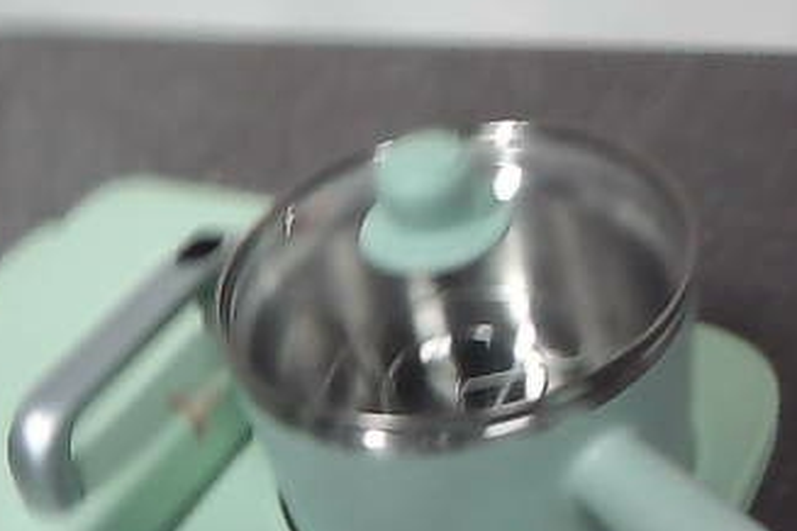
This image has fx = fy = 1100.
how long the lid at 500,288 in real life approx. 0.155 m
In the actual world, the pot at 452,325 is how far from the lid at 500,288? approx. 0.024 m
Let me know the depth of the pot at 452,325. approx. 0.421 m
